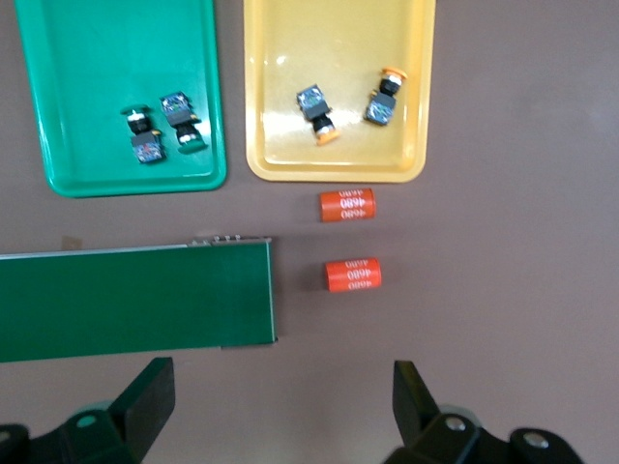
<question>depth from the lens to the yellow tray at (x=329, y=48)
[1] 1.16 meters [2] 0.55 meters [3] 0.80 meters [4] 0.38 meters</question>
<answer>[2] 0.55 meters</answer>
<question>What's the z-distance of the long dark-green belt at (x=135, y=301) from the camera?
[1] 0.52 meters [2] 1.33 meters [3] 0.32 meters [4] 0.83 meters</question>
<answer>[1] 0.52 meters</answer>
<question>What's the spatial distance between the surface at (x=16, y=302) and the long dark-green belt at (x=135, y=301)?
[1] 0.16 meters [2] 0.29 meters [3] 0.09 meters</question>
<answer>[1] 0.16 meters</answer>
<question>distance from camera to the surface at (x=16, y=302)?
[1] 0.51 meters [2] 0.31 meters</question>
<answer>[1] 0.51 meters</answer>
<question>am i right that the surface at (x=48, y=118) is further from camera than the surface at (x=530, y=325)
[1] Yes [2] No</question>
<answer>[2] No</answer>
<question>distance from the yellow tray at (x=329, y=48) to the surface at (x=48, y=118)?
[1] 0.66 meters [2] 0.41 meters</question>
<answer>[2] 0.41 meters</answer>
